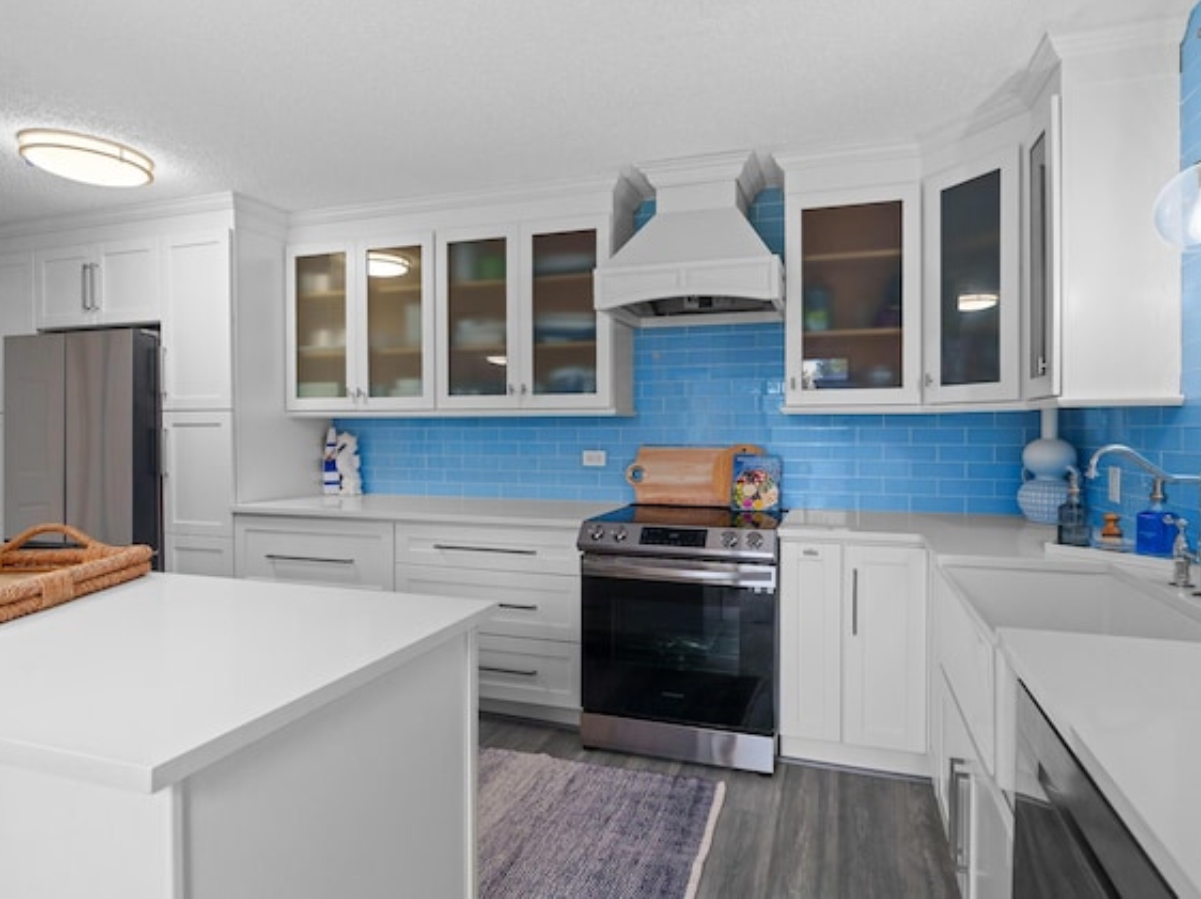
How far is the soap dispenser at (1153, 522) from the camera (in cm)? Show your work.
Edge pixels: (1158, 477), (1155, 557)
Actual size ≈ 21.2 cm
Size in the image = √((1158 − 1155)² + (557 − 477)²) = 80 px
Focal length ≈ 650 px
Distance from the camera = focal length × actual size / size in the image = 650 × 21.2 / 80 = 172.2 cm
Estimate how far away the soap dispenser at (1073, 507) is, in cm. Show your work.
Edge pixels: (1075, 468), (1073, 546)
Actual size ≈ 23.9 cm
Size in the image = √((1075 − 1073)² + (546 − 468)²) = 78 px
Distance from the camera = focal length × actual size / size in the image = 650 × 23.9 / 78 = 199.2 cm
